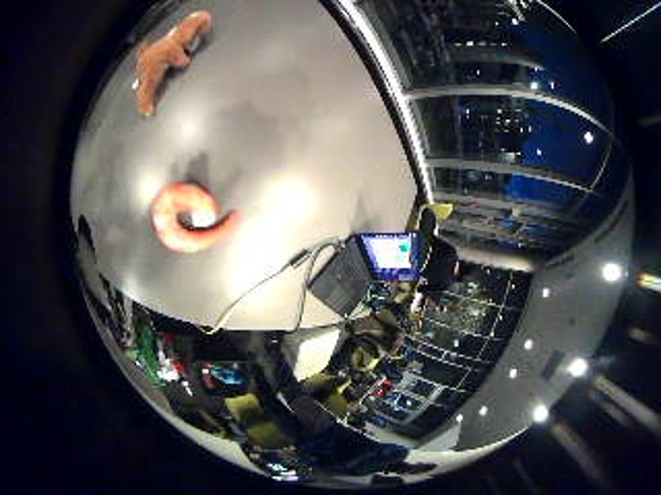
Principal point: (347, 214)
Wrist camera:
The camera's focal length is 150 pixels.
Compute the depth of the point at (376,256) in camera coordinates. about 607 mm
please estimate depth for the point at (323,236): about 467 mm
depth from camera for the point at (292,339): about 917 mm
